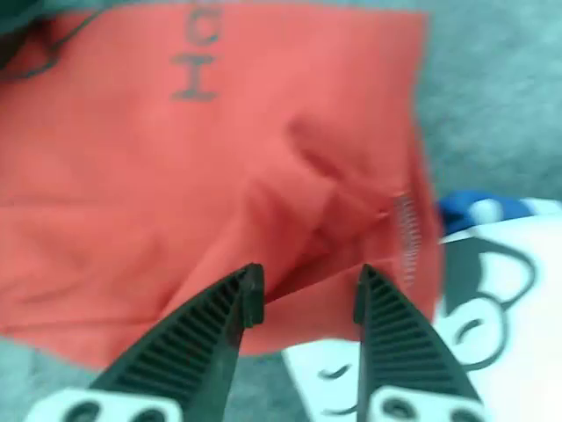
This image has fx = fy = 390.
Q1. How far into the scene is the surface at [194, 323], counting from the camera?
A1. Around 9.8 centimeters.

Q2. distance camera the white shirt at [493, 299]
A2. 13.1 centimeters, roughly.

Q3. What is the depth value of the surface at [333, 44]?
A3. It's 17.1 centimeters away.

Q4. Judging from the image, how far is the surface at [162, 383] from the red shirt at [176, 194]?
A4. 10.0 centimeters or so.

Q5. Compute the depth of the red shirt at [176, 194] in camera coordinates.
A5. Maybe 16.8 centimeters.

